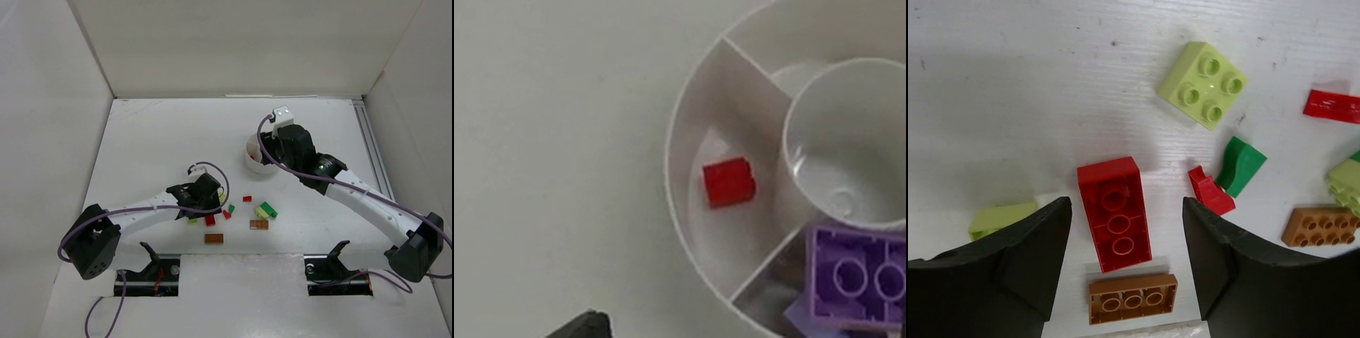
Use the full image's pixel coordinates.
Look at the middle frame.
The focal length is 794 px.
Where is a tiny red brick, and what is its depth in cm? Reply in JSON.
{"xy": [726, 182], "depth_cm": 34.8}
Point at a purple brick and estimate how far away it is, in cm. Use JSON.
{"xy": [886, 278], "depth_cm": 27.7}
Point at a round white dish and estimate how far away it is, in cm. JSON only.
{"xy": [845, 31], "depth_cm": 32.6}
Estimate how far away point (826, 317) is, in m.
0.259
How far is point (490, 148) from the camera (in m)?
0.388
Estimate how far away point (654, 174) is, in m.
0.389
